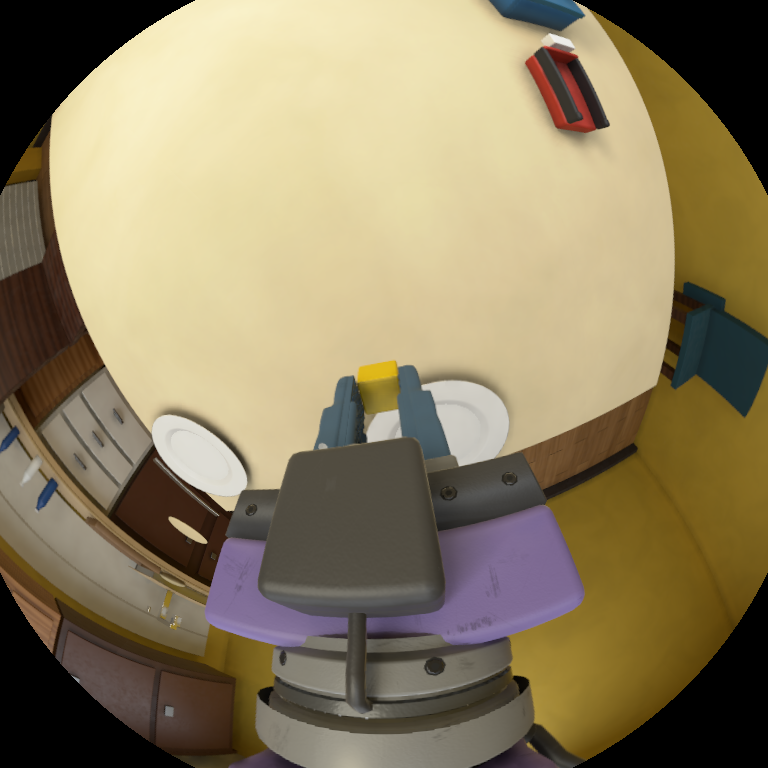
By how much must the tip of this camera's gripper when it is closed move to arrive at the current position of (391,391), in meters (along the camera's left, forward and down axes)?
(-0.007, -0.001, 0.001)

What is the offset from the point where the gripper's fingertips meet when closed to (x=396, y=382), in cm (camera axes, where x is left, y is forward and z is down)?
(-1.0, -0.5, -0.5)

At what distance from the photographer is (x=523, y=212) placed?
253 millimetres

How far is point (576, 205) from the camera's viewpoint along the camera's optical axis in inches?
9.30

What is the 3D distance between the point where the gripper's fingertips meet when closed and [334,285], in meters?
0.204

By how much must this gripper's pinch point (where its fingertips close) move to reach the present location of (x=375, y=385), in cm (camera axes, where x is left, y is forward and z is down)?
(0.3, -0.4, -0.3)

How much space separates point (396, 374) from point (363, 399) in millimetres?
26

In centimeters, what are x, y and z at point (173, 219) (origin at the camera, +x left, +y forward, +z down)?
(30.1, 22.7, -23.5)

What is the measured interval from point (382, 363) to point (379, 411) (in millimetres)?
31

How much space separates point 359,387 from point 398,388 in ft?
0.077

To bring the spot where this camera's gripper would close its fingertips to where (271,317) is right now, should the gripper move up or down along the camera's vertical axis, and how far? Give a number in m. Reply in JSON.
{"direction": "up", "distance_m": 0.094}

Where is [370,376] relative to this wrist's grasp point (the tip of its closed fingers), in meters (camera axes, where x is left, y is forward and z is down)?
(0.006, -0.002, -0.008)

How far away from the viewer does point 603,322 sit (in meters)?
0.333

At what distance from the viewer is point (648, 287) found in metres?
0.289

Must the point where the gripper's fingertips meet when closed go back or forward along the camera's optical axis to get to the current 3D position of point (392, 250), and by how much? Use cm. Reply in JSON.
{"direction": "forward", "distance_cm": 12.6}

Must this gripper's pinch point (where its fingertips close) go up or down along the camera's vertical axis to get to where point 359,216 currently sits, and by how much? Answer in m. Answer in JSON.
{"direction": "up", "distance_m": 0.202}

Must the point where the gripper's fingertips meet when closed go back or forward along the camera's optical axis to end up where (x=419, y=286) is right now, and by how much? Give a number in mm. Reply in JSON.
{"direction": "forward", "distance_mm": 151}

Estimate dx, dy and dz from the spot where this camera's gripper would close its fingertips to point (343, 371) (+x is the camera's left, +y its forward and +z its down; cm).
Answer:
(5.6, 21.2, -2.2)

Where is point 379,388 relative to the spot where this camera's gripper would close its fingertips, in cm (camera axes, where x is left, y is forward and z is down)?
(0.0, -0.3, -0.1)

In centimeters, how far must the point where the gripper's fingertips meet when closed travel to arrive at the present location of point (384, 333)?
19.7
